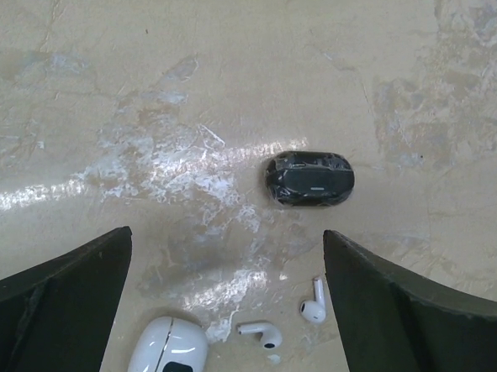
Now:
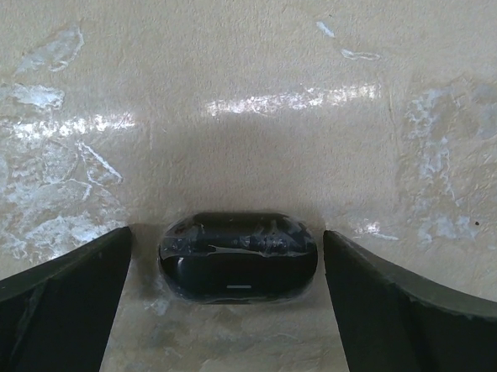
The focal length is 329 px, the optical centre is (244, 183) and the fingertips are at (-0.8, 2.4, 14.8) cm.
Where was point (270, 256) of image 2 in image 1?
[334, 170]
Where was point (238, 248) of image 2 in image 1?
[317, 165]
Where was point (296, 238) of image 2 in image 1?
[345, 161]
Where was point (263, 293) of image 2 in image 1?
[330, 192]
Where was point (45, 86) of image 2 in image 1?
[177, 91]
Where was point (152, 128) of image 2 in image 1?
[241, 113]
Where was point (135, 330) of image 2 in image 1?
[240, 245]
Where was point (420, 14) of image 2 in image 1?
[371, 48]
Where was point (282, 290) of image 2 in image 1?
[340, 191]
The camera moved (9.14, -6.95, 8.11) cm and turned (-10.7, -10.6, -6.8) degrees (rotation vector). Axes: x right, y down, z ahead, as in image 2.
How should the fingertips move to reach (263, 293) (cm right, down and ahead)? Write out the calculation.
Same point in image 1: (330, 192)
Lens distortion: small
Without the rotation = (330, 192) rotated by (10.7, 10.6, 6.8) degrees = (402, 143)
Disparity in y = 143 - 293 = -150 px
Pixels from centre = 143 - 183 = -40 px
Depth = (focal length · move down - pixels from centre · move ahead) / disparity = (329 · (-6.95) - (-40) · 8.11) / (-150) = (-2286.55 - (-324.4)) / (-150) = -1962.15 / (-150) = 13.1 cm
Right of the camera = (x - centre x) · depth / focal length = (263 - 244) · 13.1 / 329 = 0.8 cm
Down from the camera = (y - centre y) · depth / focal length = (293 - 183) · 13.1 / 329 = 4.4 cm
Offset = (right, down, depth) - fingertips = (0.8, 4.4, 13.1) - (-0.8, 2.4, 14.8) = (1.6, 2.0, -1.7) cm
Between the fingers? maybe
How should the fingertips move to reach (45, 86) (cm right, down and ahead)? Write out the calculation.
Same point in image 1: (177, 91)
Lens distortion: small
Without the rotation = (177, 91) rotated by (10.7, 10.6, 6.8) degrees = (252, 18)
Disparity in x = 252 - 45 = 207 px
Pixels from centre = 252 - 244 = 8 px
Depth = (focal length · move right - pixels from centre · move ahead) / disparity = (329 · 9.14 - 8 · 8.11) / 207 = (3007.06 - 64.88) / 207 = 2942.18 / 207 = 14.2 cm
Right of the camera = (x - centre x) · depth / focal length = (45 - 244) · 14.2 / 329 = -8.6 cm
Down from the camera = (y - centre y) · depth / focal length = (86 - 183) · 14.2 / 329 = -4.2 cm
Offset = (right, down, depth) - fingertips = (-8.6, -4.2, 14.2) - (-0.8, 2.4, 14.8) = (-7.8, -6.6, -0.6) cm
Between the fingers? no
